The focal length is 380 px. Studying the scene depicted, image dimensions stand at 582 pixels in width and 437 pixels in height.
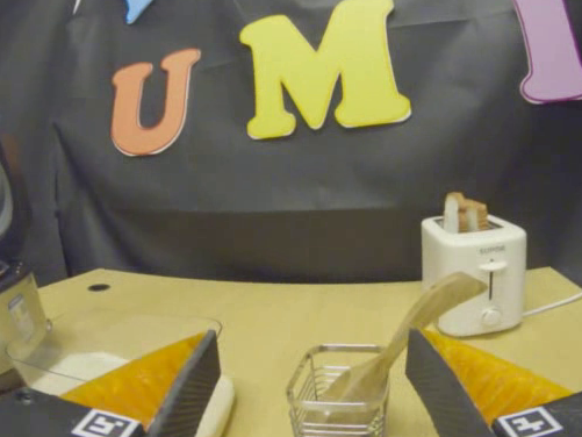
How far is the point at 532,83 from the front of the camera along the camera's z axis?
0.545 metres

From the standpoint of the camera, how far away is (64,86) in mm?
1117

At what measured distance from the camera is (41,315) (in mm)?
421

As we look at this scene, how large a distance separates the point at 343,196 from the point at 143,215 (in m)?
0.568

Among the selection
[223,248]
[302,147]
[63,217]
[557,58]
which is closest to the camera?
[557,58]

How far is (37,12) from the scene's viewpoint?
0.980 m

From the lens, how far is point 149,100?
0.972 m

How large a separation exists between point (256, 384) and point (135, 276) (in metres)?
0.687

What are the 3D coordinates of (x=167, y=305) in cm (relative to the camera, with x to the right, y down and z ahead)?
(-25.6, 20.5, 74.7)

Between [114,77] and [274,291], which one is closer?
[274,291]

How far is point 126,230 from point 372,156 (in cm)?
74.4

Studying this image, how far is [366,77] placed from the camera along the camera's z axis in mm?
694

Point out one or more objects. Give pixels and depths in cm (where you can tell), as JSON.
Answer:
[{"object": "white toaster", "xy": [476, 265], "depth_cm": 45.5}, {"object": "clear container", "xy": [113, 345]}, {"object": "wooden spoon", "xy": [404, 334]}, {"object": "pale wooden table", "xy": [309, 303], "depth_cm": 70.8}, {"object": "wire chopstick holder", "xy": [337, 413]}]

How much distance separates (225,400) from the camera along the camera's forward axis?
349 mm

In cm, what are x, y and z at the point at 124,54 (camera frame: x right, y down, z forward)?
(-52.8, -57.6, 101.2)

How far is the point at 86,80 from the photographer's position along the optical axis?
3.556 ft

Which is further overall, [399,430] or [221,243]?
[221,243]

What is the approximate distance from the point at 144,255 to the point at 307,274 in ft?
1.641
